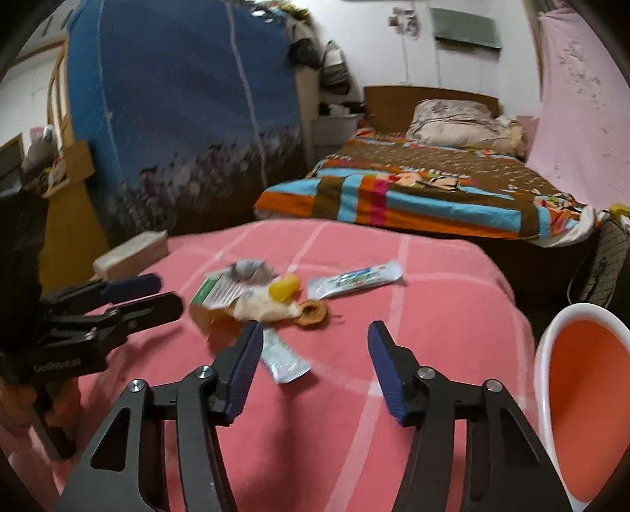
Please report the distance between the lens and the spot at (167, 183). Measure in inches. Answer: 29.8 in
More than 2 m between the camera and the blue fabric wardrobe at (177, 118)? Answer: no
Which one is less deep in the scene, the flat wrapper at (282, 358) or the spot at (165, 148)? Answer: the flat wrapper at (282, 358)
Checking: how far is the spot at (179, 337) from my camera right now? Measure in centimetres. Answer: 17.3 cm
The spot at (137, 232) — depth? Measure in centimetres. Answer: 72.7 cm
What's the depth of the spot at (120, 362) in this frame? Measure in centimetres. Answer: 14.9 cm
